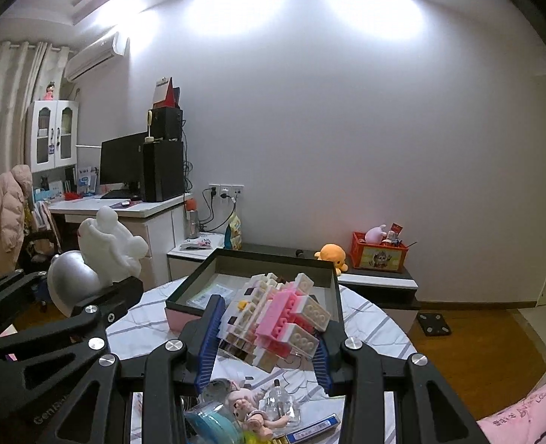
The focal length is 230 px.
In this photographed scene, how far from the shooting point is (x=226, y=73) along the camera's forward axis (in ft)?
4.278

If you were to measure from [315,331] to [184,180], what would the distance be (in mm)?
1539

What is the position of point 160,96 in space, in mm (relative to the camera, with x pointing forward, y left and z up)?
(1158, 678, 794)

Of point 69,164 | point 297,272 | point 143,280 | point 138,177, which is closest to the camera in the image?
point 297,272

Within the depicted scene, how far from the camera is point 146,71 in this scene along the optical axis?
1.363 meters

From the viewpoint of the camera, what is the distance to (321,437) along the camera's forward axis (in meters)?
0.170

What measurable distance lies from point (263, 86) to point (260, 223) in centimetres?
91.2

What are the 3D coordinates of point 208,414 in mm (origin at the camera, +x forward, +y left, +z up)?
(159, 60, -184)

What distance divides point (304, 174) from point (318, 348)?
138.3 centimetres

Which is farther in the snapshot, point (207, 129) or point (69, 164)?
point (69, 164)

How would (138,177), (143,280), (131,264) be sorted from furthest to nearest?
(138,177) > (143,280) > (131,264)

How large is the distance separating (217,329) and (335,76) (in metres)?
1.543

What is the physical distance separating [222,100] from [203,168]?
486mm

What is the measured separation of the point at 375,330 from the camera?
35.1 centimetres

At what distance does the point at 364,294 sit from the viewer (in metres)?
1.140

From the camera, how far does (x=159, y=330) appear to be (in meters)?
0.324

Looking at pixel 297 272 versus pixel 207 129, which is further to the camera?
pixel 207 129

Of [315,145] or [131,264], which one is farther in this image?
[315,145]

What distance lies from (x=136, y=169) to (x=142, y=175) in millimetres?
258

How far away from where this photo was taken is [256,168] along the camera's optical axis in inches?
56.90

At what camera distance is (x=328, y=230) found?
4.825ft

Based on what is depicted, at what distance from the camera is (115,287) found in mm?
103

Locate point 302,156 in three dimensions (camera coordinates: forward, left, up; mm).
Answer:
(1382, -184, 404)
